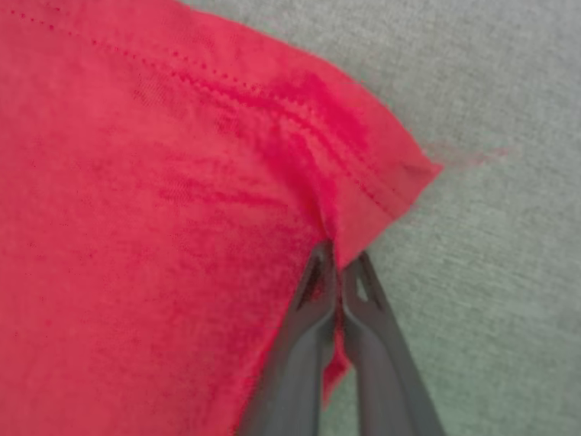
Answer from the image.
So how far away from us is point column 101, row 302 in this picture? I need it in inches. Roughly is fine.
approximately 4 inches
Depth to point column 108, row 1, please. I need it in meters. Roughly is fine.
approximately 0.12 meters
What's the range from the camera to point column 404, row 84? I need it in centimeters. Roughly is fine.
approximately 12 centimeters
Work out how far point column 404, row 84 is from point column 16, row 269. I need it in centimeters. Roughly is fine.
approximately 12 centimeters
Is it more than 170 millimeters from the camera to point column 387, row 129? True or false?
false
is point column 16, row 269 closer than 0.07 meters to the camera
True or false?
false
